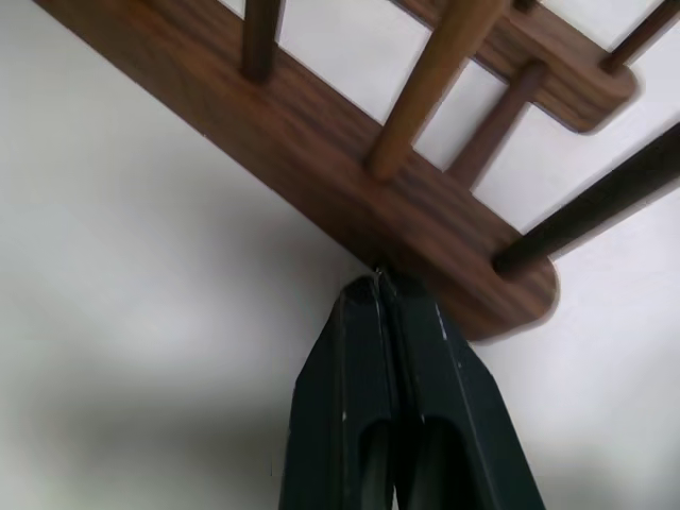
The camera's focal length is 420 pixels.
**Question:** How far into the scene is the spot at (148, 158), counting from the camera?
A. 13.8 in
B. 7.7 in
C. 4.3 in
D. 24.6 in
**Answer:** C. 4.3 in

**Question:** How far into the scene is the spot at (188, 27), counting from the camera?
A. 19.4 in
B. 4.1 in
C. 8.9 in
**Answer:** B. 4.1 in

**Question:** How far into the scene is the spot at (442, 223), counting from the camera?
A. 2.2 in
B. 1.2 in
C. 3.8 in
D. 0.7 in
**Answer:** C. 3.8 in

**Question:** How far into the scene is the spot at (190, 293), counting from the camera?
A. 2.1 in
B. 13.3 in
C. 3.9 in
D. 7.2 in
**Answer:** C. 3.9 in

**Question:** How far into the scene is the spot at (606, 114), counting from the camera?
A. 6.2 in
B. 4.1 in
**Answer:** A. 6.2 in

